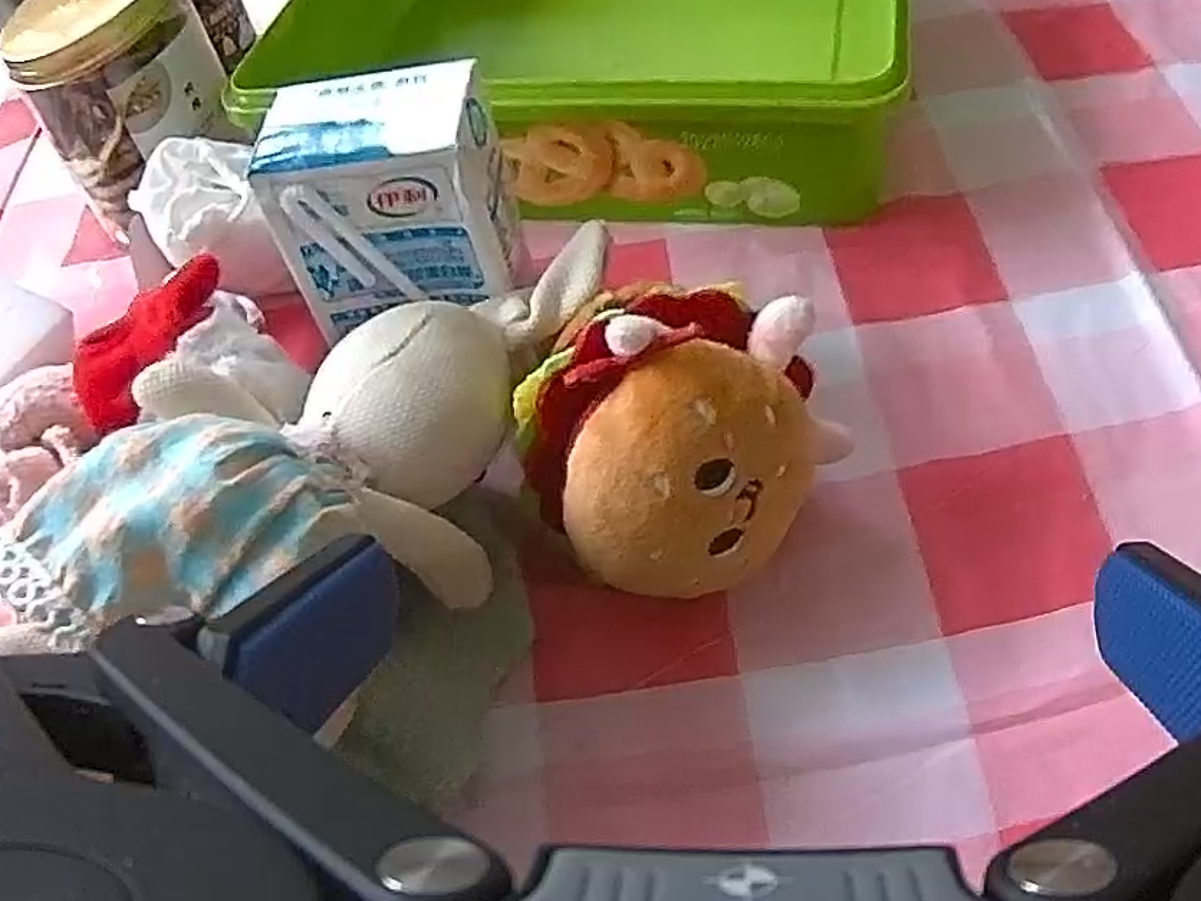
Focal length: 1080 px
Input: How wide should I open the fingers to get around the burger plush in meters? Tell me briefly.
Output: It's about 0.071 meters across.
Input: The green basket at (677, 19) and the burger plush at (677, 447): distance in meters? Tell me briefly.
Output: Around 0.285 meters.
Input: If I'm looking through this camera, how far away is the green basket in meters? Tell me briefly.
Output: The depth is 0.478 meters.
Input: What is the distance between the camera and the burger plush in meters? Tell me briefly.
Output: The burger plush sits about 0.244 meters away.
